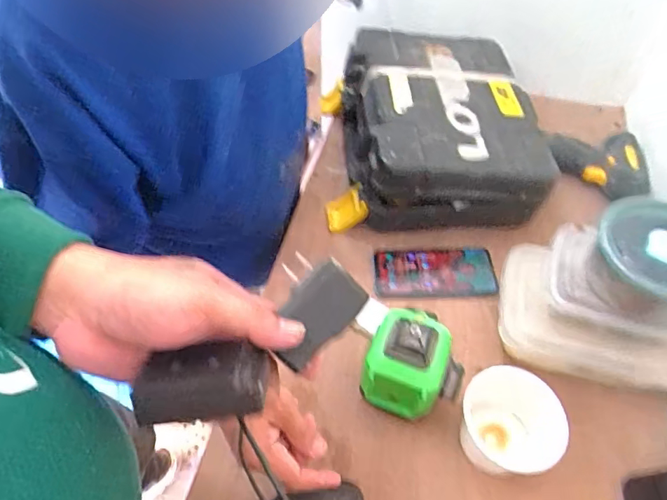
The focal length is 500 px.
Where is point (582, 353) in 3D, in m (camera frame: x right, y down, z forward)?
(0.267, 0.111, 0.533)

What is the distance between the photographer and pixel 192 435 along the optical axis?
1.27 m

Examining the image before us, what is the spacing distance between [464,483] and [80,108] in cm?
50.1

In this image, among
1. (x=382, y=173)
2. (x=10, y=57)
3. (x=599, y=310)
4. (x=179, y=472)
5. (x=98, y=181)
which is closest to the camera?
(x=10, y=57)

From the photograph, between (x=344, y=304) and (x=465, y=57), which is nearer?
(x=344, y=304)

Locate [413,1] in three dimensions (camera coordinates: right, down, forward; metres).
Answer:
(0.137, -0.428, 0.856)

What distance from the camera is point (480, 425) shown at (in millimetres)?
495

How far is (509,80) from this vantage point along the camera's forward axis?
75.0 cm

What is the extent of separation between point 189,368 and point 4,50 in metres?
0.24

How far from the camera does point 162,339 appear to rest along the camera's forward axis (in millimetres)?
280

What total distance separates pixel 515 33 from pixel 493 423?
69.2 centimetres

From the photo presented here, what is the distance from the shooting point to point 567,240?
54.6 cm

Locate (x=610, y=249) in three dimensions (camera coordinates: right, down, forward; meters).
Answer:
(0.267, 0.000, 0.479)

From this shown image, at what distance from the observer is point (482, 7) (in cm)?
85.5

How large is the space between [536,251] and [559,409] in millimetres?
184

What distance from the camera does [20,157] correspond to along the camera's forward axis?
382 millimetres

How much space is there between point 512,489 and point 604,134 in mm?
578

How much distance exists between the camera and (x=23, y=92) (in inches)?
13.38

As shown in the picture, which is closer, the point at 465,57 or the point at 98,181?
the point at 98,181

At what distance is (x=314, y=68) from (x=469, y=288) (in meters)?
1.43

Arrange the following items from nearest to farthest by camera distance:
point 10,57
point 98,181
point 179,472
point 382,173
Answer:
1. point 10,57
2. point 98,181
3. point 382,173
4. point 179,472

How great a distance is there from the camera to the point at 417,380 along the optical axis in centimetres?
48.1

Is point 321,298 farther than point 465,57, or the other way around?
point 465,57
